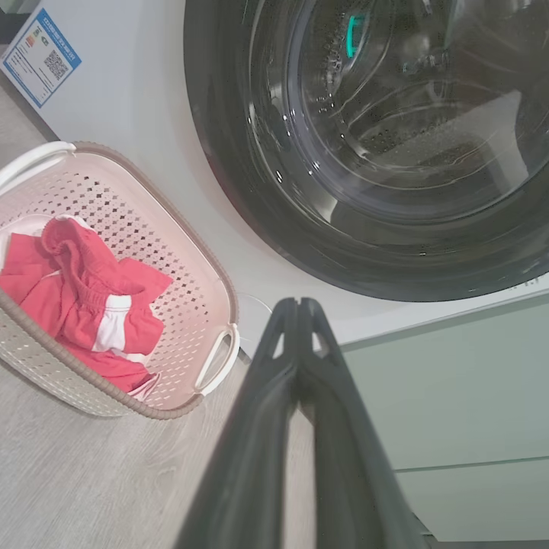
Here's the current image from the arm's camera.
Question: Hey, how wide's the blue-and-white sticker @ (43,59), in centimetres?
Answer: That'd be about 7.5 cm.

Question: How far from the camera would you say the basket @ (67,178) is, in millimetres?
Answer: Approximately 435 mm.

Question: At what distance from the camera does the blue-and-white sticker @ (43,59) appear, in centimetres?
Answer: About 46.6 cm from the camera.

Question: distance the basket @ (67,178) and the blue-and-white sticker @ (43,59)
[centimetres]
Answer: Looks like 17.8 cm.

